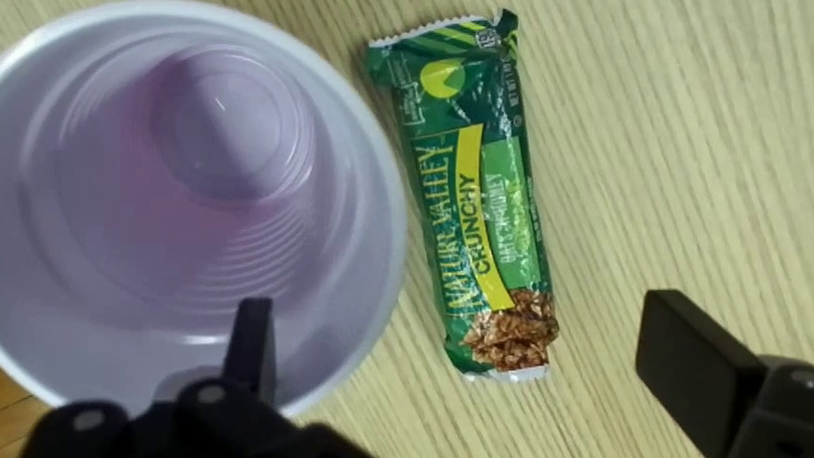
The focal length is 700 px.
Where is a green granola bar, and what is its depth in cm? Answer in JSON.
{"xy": [446, 66], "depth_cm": 22.7}
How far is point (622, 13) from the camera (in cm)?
24.2
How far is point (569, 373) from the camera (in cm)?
28.7
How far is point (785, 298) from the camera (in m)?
0.279
